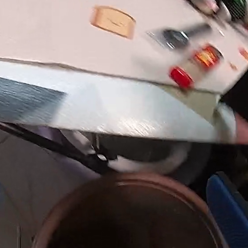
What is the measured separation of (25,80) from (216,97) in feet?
0.55

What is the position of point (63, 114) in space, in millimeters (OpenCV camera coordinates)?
(-40, -6, 178)

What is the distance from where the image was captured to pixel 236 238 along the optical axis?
0.296 feet

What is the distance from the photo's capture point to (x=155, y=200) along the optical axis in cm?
39.1

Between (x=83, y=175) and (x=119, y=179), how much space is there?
1.272ft

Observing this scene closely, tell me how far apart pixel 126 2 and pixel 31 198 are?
0.51 m

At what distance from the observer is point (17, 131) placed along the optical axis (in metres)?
0.34

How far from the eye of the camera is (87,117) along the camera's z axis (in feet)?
0.60

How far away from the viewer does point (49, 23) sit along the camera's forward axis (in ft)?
0.70

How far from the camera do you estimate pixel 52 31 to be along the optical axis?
20.8cm

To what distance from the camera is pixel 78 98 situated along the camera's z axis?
185mm

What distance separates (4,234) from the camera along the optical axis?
0.54 m

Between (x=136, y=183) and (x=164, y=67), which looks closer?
(x=164, y=67)

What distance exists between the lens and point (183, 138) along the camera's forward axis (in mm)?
213

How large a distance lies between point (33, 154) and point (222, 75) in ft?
1.82

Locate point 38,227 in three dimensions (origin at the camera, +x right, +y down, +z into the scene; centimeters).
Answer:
(-19.2, 24.5, 58.6)

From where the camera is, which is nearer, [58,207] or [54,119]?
[54,119]

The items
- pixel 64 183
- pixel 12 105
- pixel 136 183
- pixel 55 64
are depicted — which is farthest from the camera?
pixel 64 183

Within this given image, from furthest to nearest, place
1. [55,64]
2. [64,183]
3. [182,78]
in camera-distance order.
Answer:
[64,183]
[182,78]
[55,64]

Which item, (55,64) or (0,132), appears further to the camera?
(0,132)

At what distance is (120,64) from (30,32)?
7.6cm

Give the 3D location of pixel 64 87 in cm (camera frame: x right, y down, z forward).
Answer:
(-4.1, -2.5, 18.4)

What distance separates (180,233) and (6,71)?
0.36m
